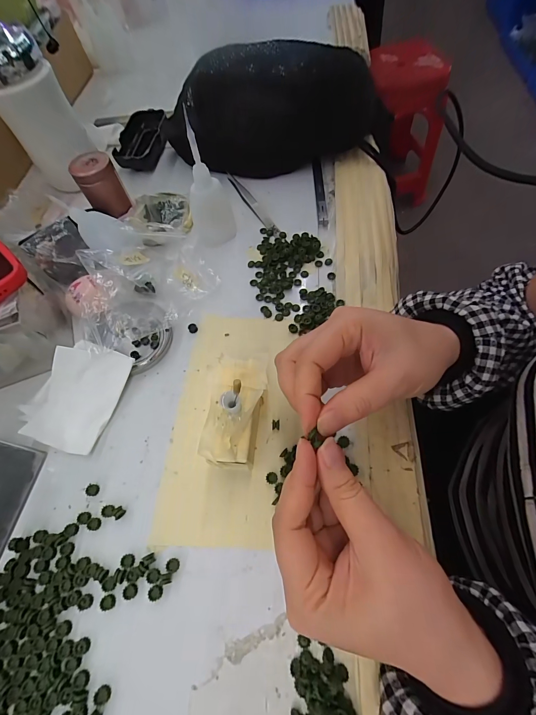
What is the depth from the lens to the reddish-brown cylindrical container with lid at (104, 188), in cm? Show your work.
Opposite edges: (82, 154), (121, 217)
Real size parallel to the image plane ≈ 8.6 cm
Apparent size = √((121 − 82)² + (217 − 154)²) = 74 px
Focal length ≈ 310 px
Depth = focal length × real size / apparent size = 310 × 8.6 / 74 = 36.0 cm
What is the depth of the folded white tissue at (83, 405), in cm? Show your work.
Opposite edges: (94, 344), (49, 446)
Real size parallel to the image plane ≈ 9.7 cm
Apparent size = √((94 − 49)² + (446 − 344)²) = 111 px
Depth = focal length × real size / apparent size = 310 × 9.7 / 111 = 27.1 cm
